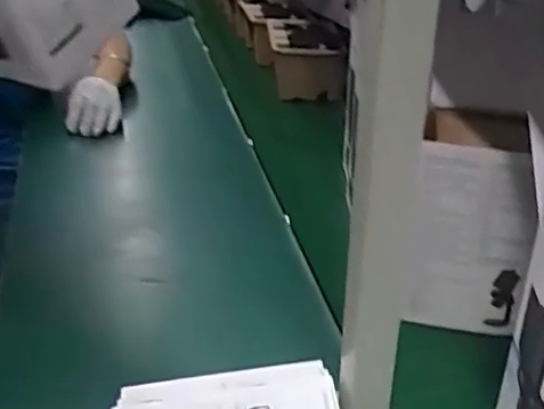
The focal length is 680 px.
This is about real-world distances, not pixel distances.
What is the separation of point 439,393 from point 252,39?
1.103 metres

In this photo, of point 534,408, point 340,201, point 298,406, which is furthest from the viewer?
point 340,201

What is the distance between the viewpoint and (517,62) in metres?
1.022

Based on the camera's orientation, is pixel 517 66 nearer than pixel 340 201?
Yes

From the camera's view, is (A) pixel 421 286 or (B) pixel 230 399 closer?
(B) pixel 230 399

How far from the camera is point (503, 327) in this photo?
2.421 ft

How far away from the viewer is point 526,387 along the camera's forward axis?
21.42 inches

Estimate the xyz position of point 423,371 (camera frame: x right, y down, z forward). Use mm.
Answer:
(182, 202, 795)

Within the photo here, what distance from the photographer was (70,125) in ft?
3.966

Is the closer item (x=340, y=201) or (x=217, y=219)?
(x=217, y=219)

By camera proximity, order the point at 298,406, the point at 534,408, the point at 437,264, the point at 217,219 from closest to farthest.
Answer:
the point at 534,408 → the point at 298,406 → the point at 437,264 → the point at 217,219

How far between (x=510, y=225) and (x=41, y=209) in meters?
0.827

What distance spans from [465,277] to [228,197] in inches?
24.78

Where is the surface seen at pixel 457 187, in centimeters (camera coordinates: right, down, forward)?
(19.0, -1.8, 67.5)

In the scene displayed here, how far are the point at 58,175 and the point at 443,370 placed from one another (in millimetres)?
747

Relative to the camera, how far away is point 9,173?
1.240m

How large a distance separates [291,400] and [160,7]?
1533mm

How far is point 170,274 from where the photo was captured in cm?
130.1

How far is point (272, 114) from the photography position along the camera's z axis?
5.095 feet

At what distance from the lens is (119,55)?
1.404 metres

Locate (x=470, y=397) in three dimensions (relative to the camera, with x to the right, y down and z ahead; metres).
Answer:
(0.238, 0.233, 0.782)

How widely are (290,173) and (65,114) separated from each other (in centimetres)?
59.1

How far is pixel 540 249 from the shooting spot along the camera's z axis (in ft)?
1.693
